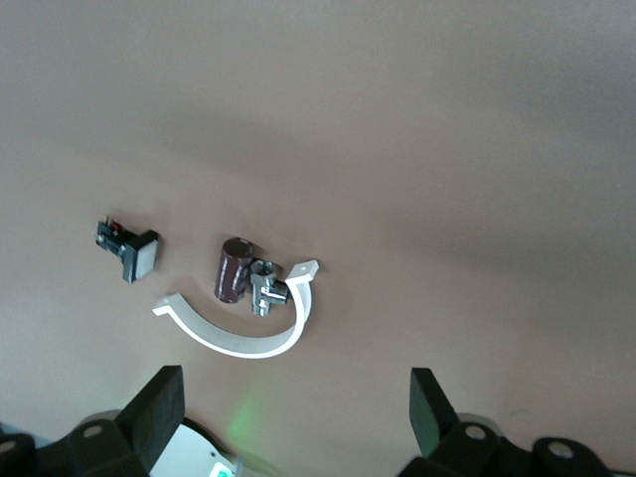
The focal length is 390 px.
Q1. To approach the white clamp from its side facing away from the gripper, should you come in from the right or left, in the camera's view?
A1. left

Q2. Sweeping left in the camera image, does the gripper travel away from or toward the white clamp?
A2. toward

